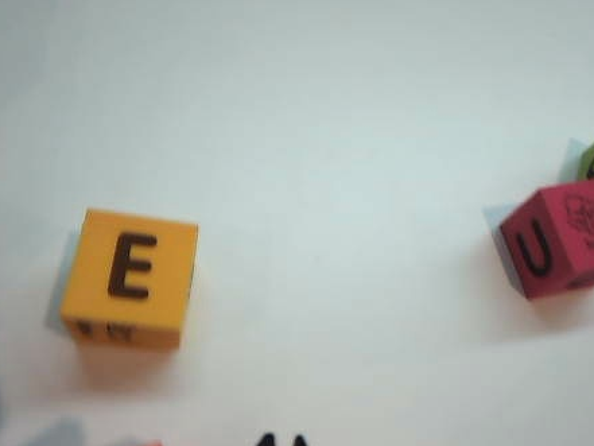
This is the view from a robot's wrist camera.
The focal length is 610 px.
Is it more than 95 cm from the camera to the white tabletop at 344,65?
[a] Yes [b] No
Answer:
b
Which is further off, the spot at 127,134 or the spot at 492,99?
[a] the spot at 492,99 [b] the spot at 127,134
Answer:
a
Tell me: the spot at 282,107 or the spot at 259,404, which is nearer the camera?
[a] the spot at 282,107 [b] the spot at 259,404
Answer:
b
I'm checking: the spot at 315,213 further than 26 cm from the camera?
[a] No [b] Yes
Answer:
b
Which one is deeper in the image, the spot at 193,236 or the spot at 197,167?
[a] the spot at 197,167 [b] the spot at 193,236
Answer:
a
